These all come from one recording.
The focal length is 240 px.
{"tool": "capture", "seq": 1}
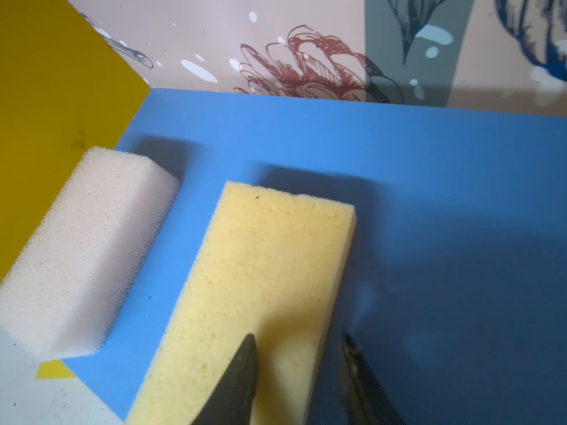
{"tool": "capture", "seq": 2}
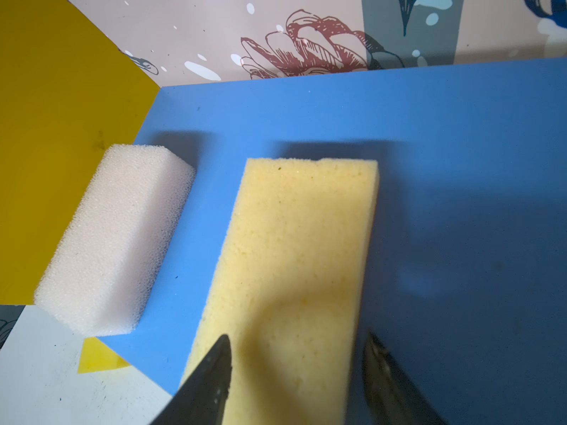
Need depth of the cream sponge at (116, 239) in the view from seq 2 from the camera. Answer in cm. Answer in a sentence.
From where the picture was taken, the cream sponge at (116, 239) in the view from seq 2 is about 15 cm away.
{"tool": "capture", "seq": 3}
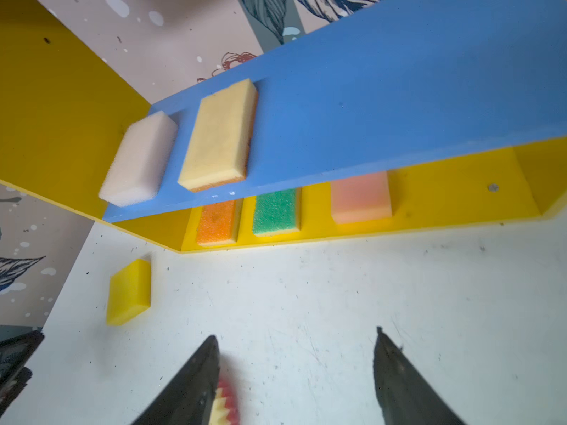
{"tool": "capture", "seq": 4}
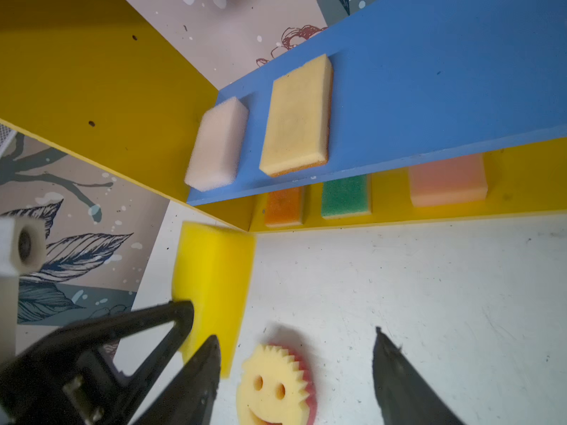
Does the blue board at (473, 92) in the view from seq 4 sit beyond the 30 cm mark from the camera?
No
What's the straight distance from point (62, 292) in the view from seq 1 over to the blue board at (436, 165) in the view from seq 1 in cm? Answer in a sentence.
The direct distance between point (62, 292) in the view from seq 1 and the blue board at (436, 165) in the view from seq 1 works out to 21 cm.
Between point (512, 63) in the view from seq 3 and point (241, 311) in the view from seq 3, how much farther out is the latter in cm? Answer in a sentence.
Along the viewing axis, point (241, 311) in the view from seq 3 lies beyond point (512, 63) in the view from seq 3 by 19 cm.
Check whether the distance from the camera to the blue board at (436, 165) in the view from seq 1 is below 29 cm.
Yes
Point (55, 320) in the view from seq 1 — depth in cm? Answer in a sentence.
The range from the camera to point (55, 320) in the view from seq 1 is 13 cm.
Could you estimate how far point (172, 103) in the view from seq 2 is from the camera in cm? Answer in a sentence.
The scene depth at point (172, 103) in the view from seq 2 is 23 cm.
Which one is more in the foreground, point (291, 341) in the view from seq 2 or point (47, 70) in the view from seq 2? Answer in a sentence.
Looking at point (291, 341) in the view from seq 2 and point (47, 70) in the view from seq 2, the camera sits closer to point (291, 341) in the view from seq 2.
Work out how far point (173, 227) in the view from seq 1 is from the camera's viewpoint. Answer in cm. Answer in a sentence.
From where the picture was taken, point (173, 227) in the view from seq 1 is about 16 cm away.
